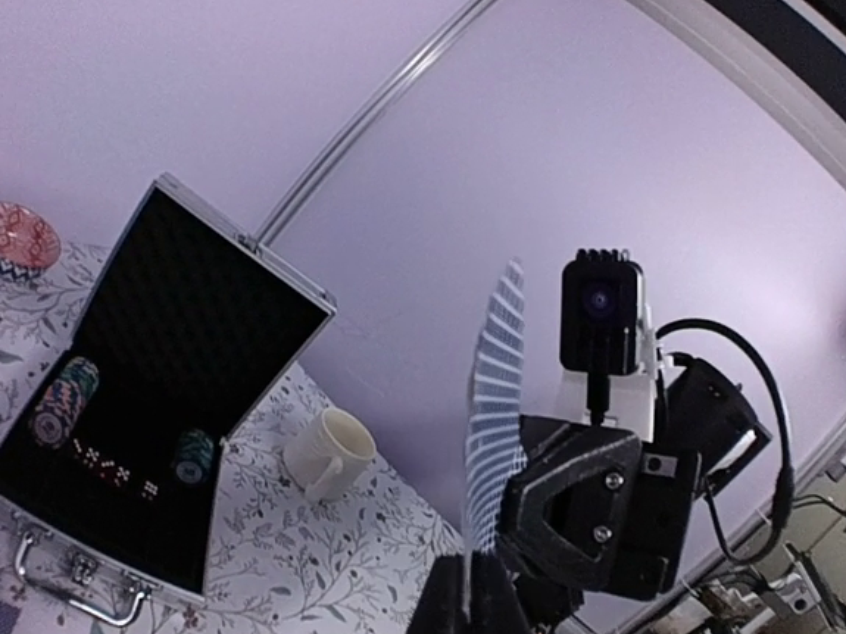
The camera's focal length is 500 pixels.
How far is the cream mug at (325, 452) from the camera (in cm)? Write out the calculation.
True size ≈ 9.2 cm
Edge pixels: (303, 430), (355, 482)
Apparent size = sqrt((355 - 303)^2 + (482 - 430)^2) = 74 px
Distance = focal length * true size / apparent size = 500 * 9.2 / 74 = 62.2 cm
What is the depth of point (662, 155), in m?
0.790
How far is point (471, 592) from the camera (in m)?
0.079
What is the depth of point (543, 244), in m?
0.832
